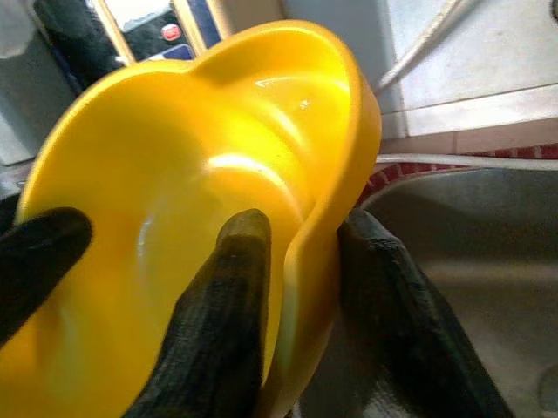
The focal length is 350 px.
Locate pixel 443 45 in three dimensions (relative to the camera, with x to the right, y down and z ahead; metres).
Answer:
(0.185, -0.178, 0.392)

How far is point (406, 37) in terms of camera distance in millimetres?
403

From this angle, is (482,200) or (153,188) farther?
(482,200)

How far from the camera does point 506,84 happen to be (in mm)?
389

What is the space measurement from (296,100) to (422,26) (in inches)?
14.39

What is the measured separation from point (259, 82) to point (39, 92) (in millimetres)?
398

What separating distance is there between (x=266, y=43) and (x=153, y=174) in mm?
82

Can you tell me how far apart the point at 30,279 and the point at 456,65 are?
17.38 inches

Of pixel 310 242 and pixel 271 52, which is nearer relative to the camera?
pixel 310 242

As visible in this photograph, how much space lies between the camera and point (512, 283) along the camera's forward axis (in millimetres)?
401

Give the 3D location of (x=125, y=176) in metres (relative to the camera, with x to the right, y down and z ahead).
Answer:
(-0.064, -0.011, 0.146)

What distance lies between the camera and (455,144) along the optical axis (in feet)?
1.354

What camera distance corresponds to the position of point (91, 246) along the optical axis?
14.8 centimetres

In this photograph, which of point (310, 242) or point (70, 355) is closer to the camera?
point (310, 242)

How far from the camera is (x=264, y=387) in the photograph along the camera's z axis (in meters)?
0.066

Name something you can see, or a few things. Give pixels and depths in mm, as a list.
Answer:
- bowl (201, 174): 149 mm

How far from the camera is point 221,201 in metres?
0.145

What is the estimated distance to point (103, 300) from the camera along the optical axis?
14.9 centimetres
